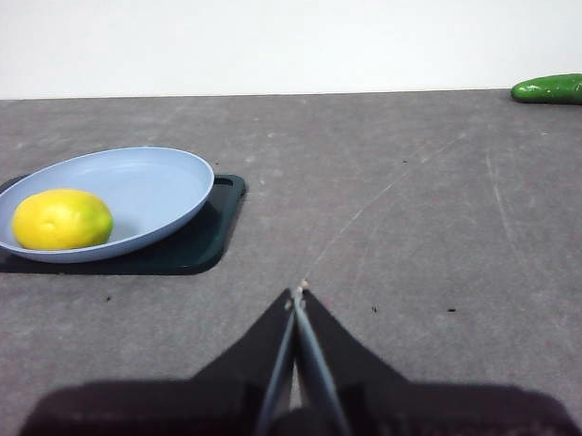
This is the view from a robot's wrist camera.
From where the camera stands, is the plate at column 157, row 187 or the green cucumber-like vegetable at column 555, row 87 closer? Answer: The plate is nearer.
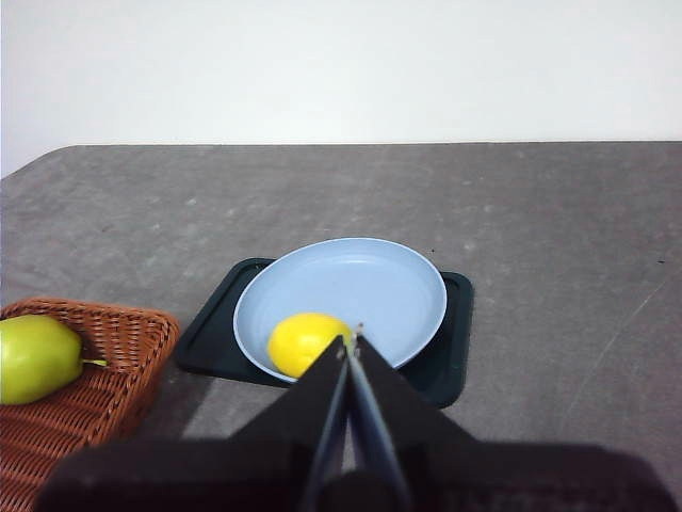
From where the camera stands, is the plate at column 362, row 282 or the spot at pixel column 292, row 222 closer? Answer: The plate at column 362, row 282 is nearer.
